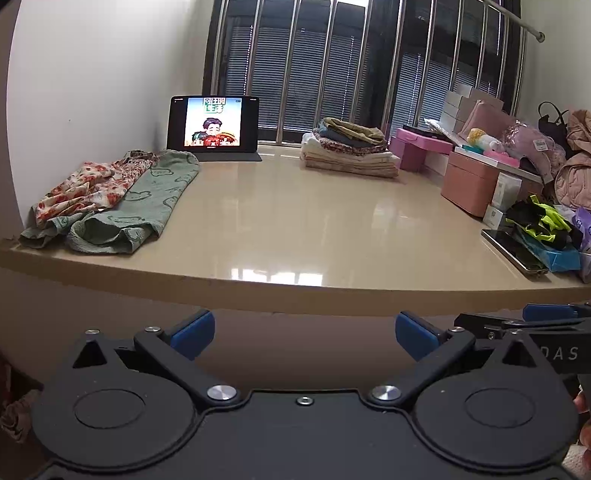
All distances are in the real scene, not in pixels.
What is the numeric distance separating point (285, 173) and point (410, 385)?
2.103 feet

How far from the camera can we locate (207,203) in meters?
0.463

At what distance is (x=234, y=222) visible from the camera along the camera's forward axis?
1.347ft

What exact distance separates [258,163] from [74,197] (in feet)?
1.546

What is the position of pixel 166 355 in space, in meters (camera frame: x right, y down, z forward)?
(-0.039, 0.034, 0.072)

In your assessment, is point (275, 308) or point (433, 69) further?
point (433, 69)

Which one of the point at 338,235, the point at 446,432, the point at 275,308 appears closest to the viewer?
the point at 446,432

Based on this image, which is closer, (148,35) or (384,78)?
(148,35)

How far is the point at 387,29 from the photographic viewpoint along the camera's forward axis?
0.801 meters

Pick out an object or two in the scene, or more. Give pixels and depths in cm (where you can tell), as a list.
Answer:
- beige table (297, 229): 41.0 cm
- red floral garment (84, 187): 37.9 cm
- tablet (213, 123): 79.2 cm
- barred window (335, 63)
- green patterned garment (138, 206): 41.2 cm

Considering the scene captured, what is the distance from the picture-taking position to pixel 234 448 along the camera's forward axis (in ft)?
0.135

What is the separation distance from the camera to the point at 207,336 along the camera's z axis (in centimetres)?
12.2

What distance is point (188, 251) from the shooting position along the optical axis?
32.5 cm

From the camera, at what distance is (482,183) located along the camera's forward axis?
1.730ft

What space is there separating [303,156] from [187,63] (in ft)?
2.005

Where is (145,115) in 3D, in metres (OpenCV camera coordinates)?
(-0.428, -0.355, 0.659)

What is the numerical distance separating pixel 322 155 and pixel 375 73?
524 mm

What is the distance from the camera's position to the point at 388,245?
0.398 metres
